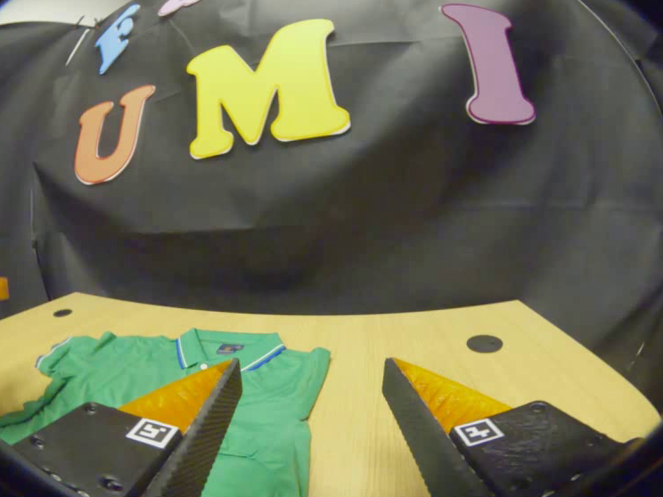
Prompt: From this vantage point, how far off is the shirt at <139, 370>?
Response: 29.0 cm.

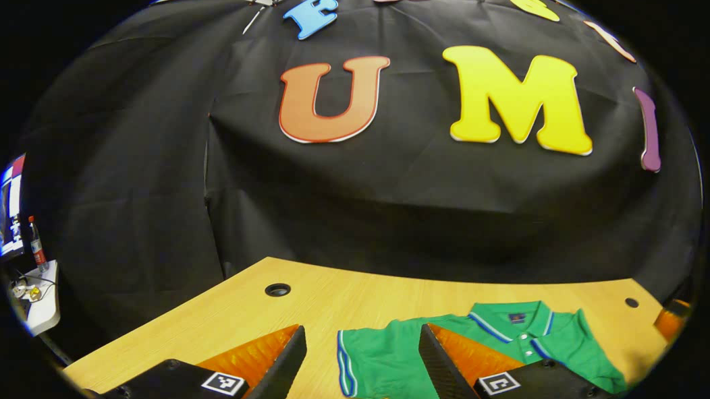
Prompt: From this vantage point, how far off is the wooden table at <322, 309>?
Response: 32.7 cm.

